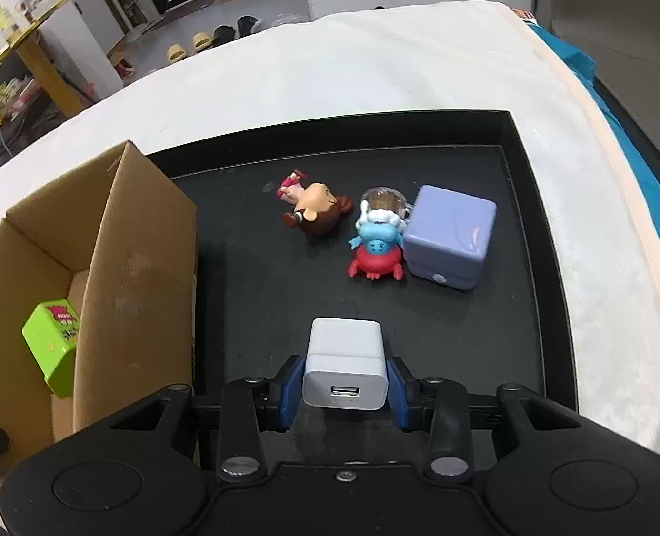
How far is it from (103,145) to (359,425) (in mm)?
436

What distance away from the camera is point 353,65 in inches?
12.24

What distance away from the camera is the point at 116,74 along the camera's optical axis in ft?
4.377

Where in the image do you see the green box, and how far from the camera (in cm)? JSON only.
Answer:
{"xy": [53, 343], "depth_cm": 15.8}

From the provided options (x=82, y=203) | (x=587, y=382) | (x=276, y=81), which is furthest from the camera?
(x=276, y=81)

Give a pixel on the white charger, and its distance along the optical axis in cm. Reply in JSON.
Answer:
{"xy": [345, 364], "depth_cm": 12.1}

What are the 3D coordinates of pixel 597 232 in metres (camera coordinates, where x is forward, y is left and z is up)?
(0.172, -0.163, 0.024)

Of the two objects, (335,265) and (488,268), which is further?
(335,265)

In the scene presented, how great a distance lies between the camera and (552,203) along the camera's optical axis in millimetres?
190

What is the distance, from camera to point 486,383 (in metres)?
0.156

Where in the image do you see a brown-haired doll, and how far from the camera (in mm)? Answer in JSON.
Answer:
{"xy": [315, 211], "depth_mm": 198}

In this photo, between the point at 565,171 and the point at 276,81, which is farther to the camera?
the point at 276,81

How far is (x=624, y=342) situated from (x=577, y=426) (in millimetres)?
126

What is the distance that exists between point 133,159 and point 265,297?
0.107m

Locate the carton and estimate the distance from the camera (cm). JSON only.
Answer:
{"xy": [145, 269], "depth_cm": 14.9}

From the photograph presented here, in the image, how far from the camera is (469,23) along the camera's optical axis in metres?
0.310

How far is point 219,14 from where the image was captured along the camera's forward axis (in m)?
1.646

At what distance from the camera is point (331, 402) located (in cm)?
12.4

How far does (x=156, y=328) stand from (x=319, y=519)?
131 mm

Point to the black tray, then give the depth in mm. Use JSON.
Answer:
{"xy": [521, 164], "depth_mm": 190}

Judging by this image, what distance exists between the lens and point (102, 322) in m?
0.115

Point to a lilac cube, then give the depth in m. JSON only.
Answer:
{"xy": [449, 238], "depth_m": 0.156}

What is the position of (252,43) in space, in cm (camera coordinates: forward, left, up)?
(39.8, 10.7, 30.1)
